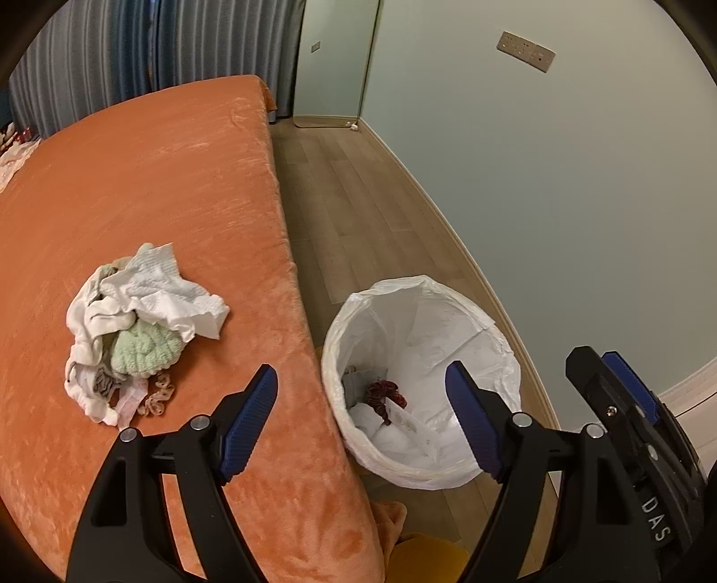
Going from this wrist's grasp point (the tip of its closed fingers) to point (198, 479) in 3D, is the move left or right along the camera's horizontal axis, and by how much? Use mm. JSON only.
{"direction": "left", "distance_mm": 42}

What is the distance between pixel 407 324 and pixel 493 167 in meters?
0.80

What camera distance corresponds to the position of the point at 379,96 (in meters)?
1.43

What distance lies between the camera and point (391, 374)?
0.49 metres

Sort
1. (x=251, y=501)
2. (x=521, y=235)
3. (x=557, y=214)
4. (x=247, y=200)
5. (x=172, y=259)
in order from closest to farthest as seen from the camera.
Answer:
(x=251, y=501), (x=172, y=259), (x=247, y=200), (x=557, y=214), (x=521, y=235)

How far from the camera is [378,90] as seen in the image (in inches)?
55.82

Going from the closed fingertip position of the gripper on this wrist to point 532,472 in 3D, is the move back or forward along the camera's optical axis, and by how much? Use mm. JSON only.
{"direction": "back", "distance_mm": 80}

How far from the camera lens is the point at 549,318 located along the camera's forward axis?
766 mm

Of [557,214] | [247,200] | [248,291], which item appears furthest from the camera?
[557,214]

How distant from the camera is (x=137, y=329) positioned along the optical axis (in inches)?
8.40

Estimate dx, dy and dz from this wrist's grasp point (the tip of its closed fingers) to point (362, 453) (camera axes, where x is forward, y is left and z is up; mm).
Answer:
(91, -3, -113)

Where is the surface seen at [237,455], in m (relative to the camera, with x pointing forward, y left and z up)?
(0.070, 0.038, -0.052)

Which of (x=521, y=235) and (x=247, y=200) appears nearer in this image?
(x=247, y=200)

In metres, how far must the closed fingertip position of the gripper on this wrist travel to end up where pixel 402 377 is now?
0.38

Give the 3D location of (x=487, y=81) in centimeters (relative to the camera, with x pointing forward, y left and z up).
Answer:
(73.3, -48.2, 79.0)

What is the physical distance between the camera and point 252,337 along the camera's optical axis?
29.8 cm

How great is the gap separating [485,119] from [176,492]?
1258 mm

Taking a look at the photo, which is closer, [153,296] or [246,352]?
[153,296]

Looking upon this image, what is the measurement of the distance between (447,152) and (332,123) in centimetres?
104.3

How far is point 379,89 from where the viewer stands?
4.616 ft

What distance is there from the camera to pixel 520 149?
72.7 cm

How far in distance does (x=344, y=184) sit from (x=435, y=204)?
1.489 feet

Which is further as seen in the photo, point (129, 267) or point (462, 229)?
point (462, 229)

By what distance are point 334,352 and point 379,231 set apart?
944 mm

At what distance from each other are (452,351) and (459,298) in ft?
0.31

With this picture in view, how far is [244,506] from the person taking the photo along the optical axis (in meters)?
0.19

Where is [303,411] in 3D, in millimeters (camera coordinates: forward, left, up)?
(266, 59, -125)
